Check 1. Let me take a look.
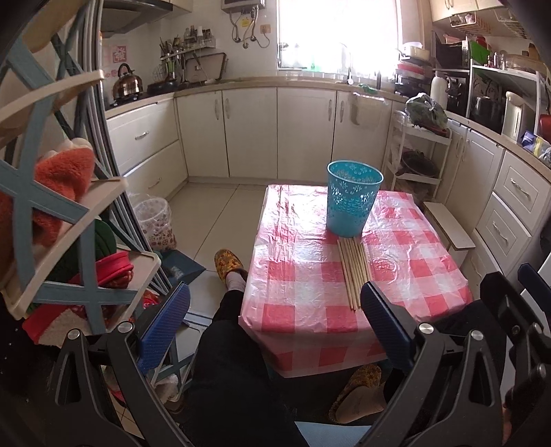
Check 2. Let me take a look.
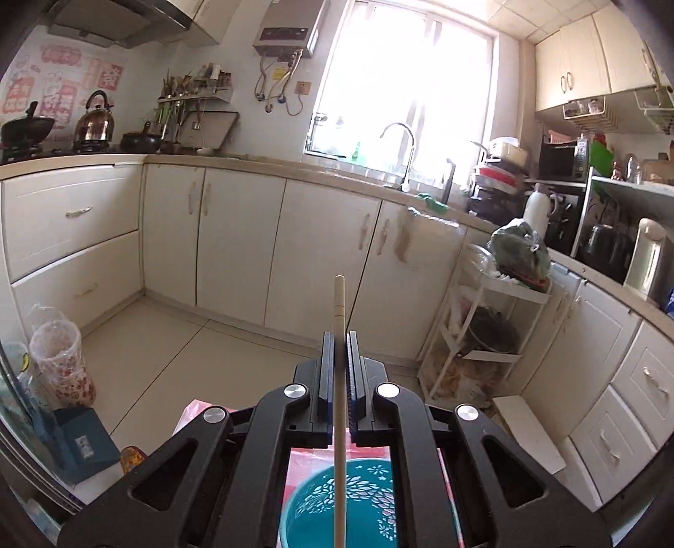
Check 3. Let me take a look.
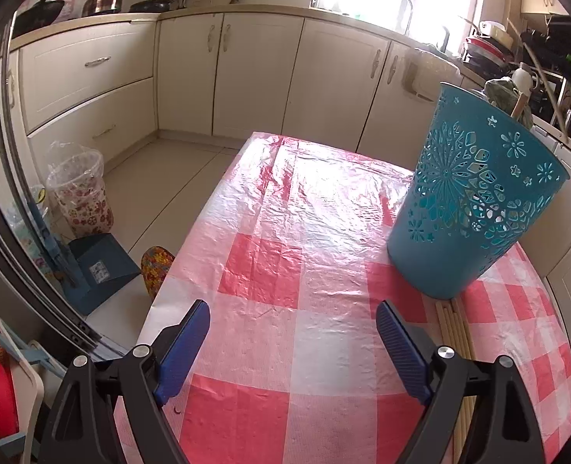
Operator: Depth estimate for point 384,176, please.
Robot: About 32.2 centimeters
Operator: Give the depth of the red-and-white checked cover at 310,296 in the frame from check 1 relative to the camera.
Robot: About 37.5 centimeters
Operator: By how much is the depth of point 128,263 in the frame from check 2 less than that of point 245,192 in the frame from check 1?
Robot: 55.3 centimeters
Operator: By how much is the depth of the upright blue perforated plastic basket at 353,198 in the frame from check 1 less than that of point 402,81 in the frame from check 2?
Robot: 81.6 centimeters
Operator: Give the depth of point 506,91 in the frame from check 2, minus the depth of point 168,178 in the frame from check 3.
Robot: 15.4 centimeters
